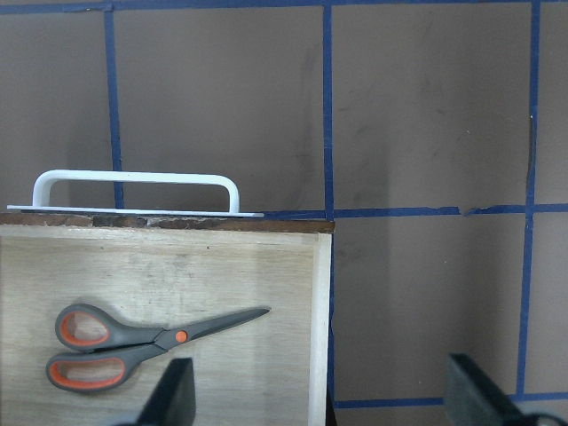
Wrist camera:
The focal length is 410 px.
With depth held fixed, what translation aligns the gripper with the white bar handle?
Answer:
8.2 inches left, 2.6 inches up
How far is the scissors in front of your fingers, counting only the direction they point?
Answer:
approximately 7.9 inches
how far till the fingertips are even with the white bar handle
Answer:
approximately 7.2 inches
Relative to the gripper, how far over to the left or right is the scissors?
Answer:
6.6 inches left
